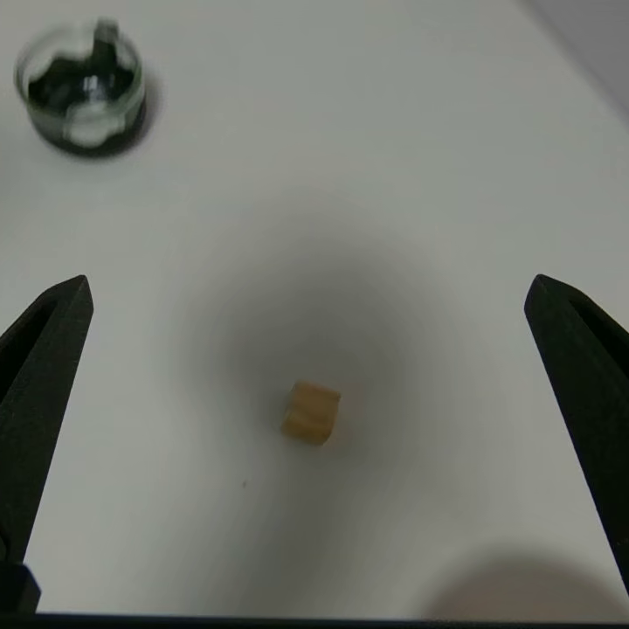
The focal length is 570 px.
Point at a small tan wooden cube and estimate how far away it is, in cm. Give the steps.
Location: (313, 403)
Endpoints: (303, 440), (319, 385)
Span in the image = √((319 − 303)² + (440 − 385)²) = 57 px
Real span ≈ 3.1 cm
Distance from the camera = focal length × real span ÷ span in the image = 570 × 3.1 ÷ 57 = 31.0 cm
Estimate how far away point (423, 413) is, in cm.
33.3
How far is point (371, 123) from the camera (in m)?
0.414
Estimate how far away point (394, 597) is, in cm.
29.4
